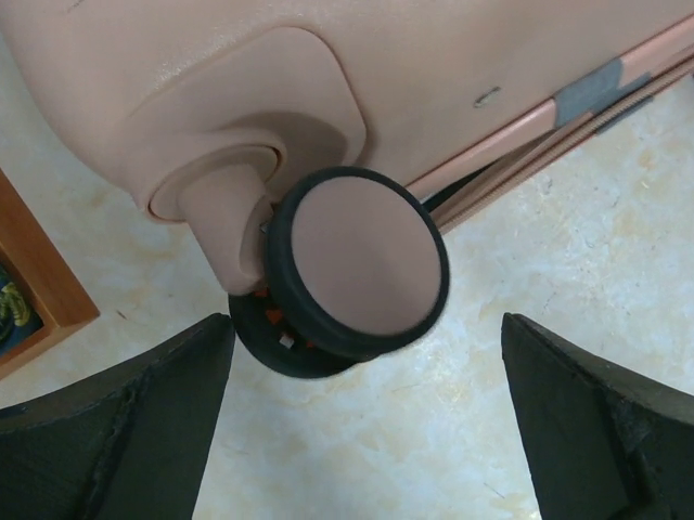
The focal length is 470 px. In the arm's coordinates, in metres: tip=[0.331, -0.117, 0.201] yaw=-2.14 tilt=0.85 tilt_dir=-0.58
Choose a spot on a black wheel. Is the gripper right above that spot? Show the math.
Black wheel: pixel (272, 341)
Going straight down, the gripper lands at: (365, 320)
Offset right in the image ≈ -0.027 m
Offset up in the image ≈ -0.003 m
Image right, in the arm's axes = (cos(yaw), sin(yaw)) = (cos(-2.14), sin(-2.14)) = (-0.539, -0.842)
Image up, in the arm's axes = (-sin(yaw), cos(yaw)) = (0.842, -0.539)
Move = offset right · image right + offset up · image up = -0.027 · (-0.539, -0.842) + (-0.003) · (0.842, -0.539) = (0.012, 0.024) m
Target = tip + move = (0.331, -0.117) + (0.012, 0.024) = (0.343, -0.093) m
Length of the move = √(0.012² + 0.024²) = 0.027 m
Lined up (within 0.02 m)? 0.027 ≥ 0.02, so no
